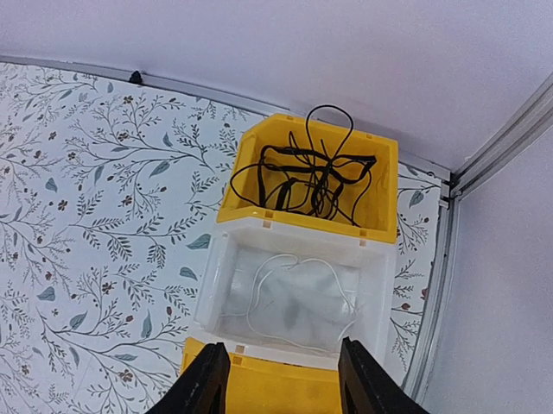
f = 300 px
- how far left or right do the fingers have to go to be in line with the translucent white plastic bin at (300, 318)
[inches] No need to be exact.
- 1 in to the right
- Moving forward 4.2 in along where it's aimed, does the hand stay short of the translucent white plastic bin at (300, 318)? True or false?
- true
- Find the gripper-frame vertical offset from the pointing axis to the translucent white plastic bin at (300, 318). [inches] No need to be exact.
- 6 in down
